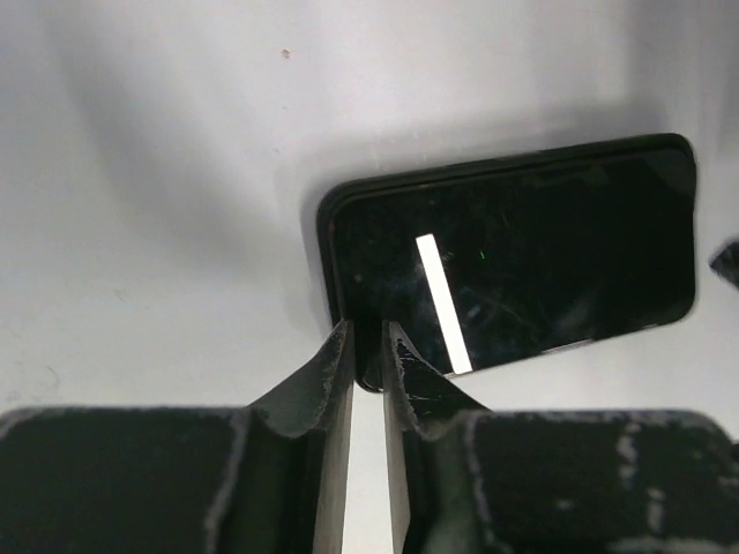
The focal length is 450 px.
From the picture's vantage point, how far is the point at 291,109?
148mm

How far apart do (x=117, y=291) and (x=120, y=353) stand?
2.3 cm

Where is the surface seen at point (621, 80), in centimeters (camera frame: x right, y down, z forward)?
(9.5, -7.3, 17.1)

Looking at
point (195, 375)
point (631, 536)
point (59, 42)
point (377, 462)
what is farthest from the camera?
point (377, 462)

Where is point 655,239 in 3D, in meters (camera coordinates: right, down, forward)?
(0.114, -0.013, 0.180)

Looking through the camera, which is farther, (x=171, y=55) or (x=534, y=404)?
(x=534, y=404)

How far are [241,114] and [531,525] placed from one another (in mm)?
145

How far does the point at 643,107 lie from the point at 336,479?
0.586 feet

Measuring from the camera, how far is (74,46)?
13.2 centimetres

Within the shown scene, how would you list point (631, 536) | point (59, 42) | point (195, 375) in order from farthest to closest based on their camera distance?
point (195, 375) → point (59, 42) → point (631, 536)

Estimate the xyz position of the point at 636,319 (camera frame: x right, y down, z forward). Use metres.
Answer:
(0.111, 0.020, 0.188)

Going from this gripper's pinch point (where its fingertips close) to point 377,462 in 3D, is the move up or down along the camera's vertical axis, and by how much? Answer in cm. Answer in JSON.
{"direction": "down", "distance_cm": 6.4}

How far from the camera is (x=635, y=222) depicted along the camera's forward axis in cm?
17.7

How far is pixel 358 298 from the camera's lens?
0.162m

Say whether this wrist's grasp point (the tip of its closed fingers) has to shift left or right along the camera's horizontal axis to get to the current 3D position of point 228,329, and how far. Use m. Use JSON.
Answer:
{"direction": "left", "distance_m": 0.050}

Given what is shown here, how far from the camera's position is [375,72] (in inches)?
5.95

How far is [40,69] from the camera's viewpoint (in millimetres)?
131

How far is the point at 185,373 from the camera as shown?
163 millimetres

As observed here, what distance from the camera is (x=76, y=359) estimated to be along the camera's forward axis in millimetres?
153

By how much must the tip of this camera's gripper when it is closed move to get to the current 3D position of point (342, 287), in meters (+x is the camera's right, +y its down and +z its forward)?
(-0.009, -0.012, 0.010)

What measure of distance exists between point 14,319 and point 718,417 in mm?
314

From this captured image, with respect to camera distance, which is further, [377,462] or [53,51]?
[377,462]

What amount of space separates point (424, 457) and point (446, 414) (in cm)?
3.2

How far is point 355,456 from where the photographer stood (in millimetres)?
188

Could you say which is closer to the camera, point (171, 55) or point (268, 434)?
point (268, 434)

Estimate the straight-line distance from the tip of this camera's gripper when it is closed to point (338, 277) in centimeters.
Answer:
2.1

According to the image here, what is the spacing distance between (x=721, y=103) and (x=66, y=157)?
243 mm
